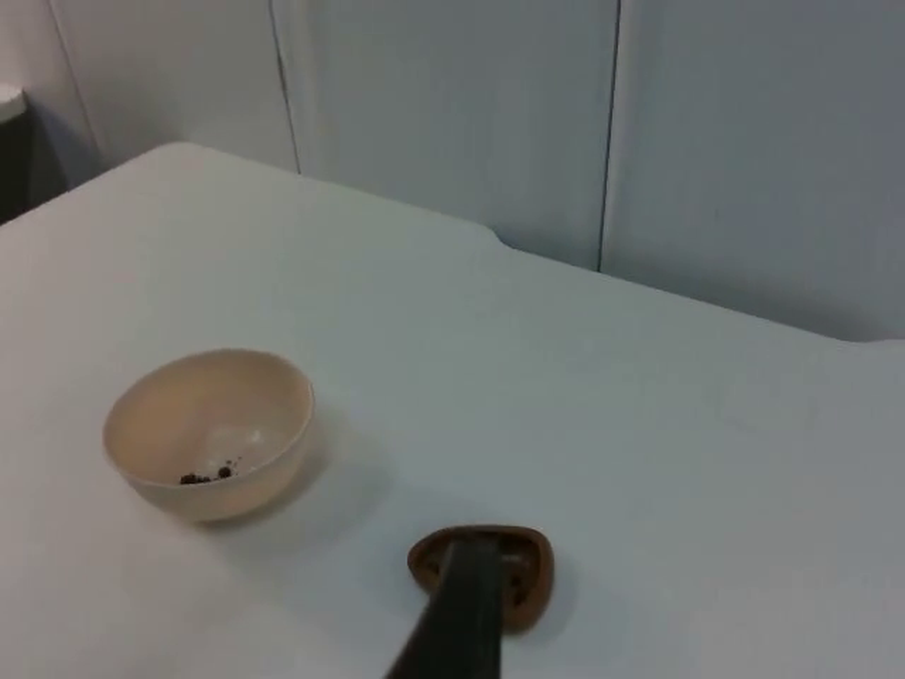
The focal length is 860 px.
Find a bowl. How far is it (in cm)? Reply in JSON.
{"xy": [209, 432], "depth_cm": 66.6}
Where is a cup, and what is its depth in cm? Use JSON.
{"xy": [530, 567], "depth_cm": 54.1}
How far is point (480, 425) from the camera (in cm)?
68.5
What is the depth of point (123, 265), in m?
0.903
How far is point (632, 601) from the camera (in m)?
0.548
